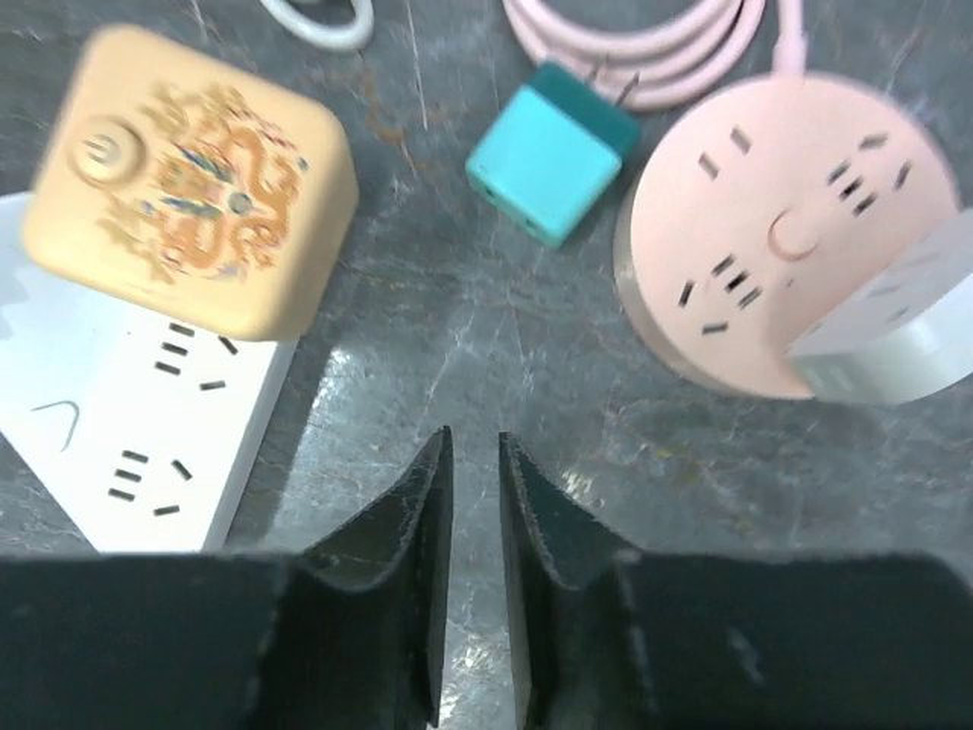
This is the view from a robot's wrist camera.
<question>Splitting the image with a vertical line between the pink round strip at <776, 228> and the teal plug at <540, 160>, is the pink round strip at <776, 228> in the left or right part?</question>
<answer>right</answer>
<question>After swapping the pink round strip at <776, 228> with the teal plug at <540, 160>, is the pink round strip at <776, 228> on the right or left side of the teal plug at <540, 160>, as seen by the camera?</question>
<answer>left</answer>
<question>After a quarter turn clockwise of the image, which of the pink round strip at <776, 228> or the white cube at <897, 342> lies closer to the right edge?</question>
<answer>the pink round strip</answer>
<question>Which way should the gripper move sideways to bump into the white cube at <897, 342>, left or right, from the camera's view?</question>
<answer>right</answer>
<question>For the white cube at <897, 342> and the teal plug at <540, 160> to be equally far from the camera by moving only the teal plug at <540, 160>, should the teal plug at <540, 160> go toward the camera or away from the camera?</question>
<answer>toward the camera</answer>
<question>If the white cube at <897, 342> were removed, would the number of items to the left of the gripper, from the camera's view, go down?</question>
<answer>no</answer>
